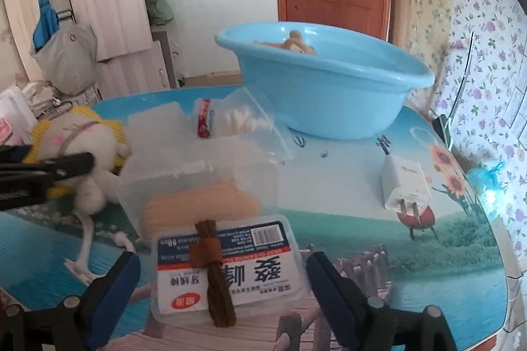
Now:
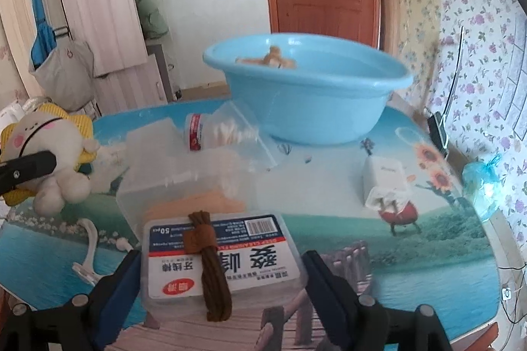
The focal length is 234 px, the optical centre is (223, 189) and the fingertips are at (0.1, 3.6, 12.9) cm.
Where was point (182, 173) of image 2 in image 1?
[192, 163]
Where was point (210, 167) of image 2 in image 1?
[223, 157]
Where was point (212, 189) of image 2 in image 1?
[225, 182]
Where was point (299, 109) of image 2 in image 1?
[319, 100]
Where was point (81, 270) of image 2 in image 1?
[74, 268]
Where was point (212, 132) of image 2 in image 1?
[225, 118]
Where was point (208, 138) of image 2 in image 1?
[220, 125]
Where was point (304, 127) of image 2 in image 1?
[320, 120]
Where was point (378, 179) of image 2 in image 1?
[400, 179]
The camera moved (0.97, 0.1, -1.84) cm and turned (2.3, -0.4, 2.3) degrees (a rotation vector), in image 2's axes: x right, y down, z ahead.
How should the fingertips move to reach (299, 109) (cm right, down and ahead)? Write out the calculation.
Same point in image 1: (319, 100)
Lens distortion: too large to triangulate
Estimated depth ~ 19.1 cm
Right of the camera ~ 6.8 cm
Down from the camera ~ -7.0 cm
From the fingertips = (right, down, depth) - fingertips = (6.8, -7.0, 19.1) - (0.1, 3.6, 12.9) = (6.7, -10.6, 6.2) cm
Is that point where the fingertips would close? no
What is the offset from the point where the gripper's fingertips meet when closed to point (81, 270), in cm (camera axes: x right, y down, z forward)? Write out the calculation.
Same point in image 1: (74, 268)
Lens distortion: significant, but it mostly cancels in the depth
Without the rotation = (74, 268) rotated by (-2.3, 0.4, -2.3) degrees = (78, 284)
Parallax in y = 284 - 270 = 14 px
Pixels from centre = 284 - 189 = 95 px
Depth = (focal length * move down - pixels from centre * move ahead) / parallax = (234 * 0.1 - 95 * (-1.84)) / 14 = (23.4 - (-174.8)) / 14 = 198.2 / 14 = 14.2 cm
Right of the camera ~ -10.4 cm
Down from the camera ~ 6.0 cm
From the fingertips = (right, down, depth) - fingertips = (-10.4, 6.0, 14.2) - (0.1, 3.6, 12.9) = (-10.5, 2.4, 1.3) cm
Is that point where the fingertips would close? no
